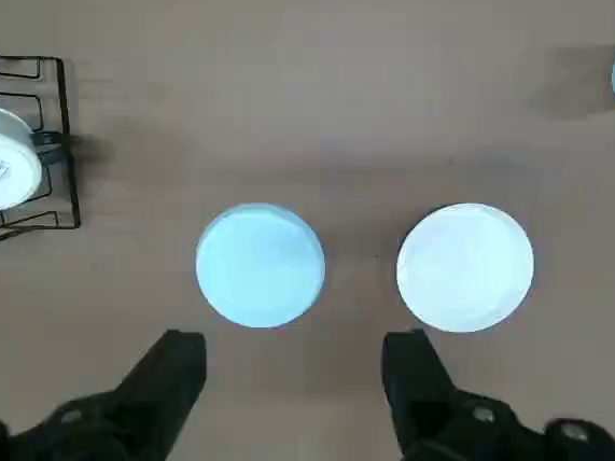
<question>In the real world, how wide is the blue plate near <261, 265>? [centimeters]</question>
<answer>roughly 17.2 cm</answer>
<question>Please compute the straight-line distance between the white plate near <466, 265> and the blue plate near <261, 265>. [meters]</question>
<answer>Roughly 0.280 m in a straight line.</answer>
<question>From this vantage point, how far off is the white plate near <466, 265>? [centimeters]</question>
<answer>The camera is 57.2 cm from the white plate near <466, 265>.</answer>
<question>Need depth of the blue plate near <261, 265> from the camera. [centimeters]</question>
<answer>Somewhere near 54.5 cm.</answer>
